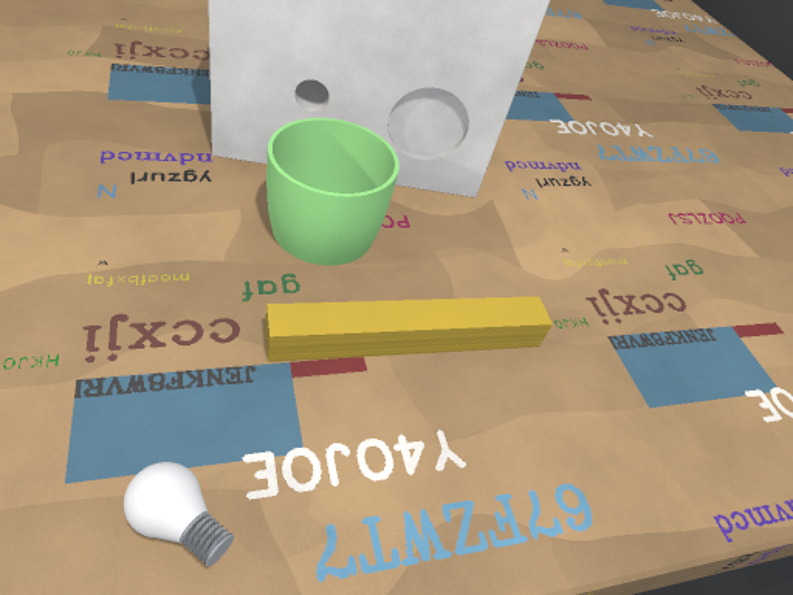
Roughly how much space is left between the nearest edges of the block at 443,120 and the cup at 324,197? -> roughly 2 centimetres
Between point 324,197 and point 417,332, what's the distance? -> roughly 7 centimetres
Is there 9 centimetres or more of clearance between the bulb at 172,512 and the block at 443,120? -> yes
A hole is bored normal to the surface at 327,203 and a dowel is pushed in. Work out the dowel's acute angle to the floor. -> roughly 0 deg
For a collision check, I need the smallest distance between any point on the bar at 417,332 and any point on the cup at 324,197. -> roughly 4 centimetres
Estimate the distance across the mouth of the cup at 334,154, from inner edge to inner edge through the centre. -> roughly 6 centimetres
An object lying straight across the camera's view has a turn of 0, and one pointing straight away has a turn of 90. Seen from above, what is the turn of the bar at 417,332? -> roughly 13 deg
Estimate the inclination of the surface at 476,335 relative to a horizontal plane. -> roughly 89 deg
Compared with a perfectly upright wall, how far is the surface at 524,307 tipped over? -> roughly 90 deg
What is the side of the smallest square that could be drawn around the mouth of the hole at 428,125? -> roughly 4 centimetres
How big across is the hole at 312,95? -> roughly 2 centimetres
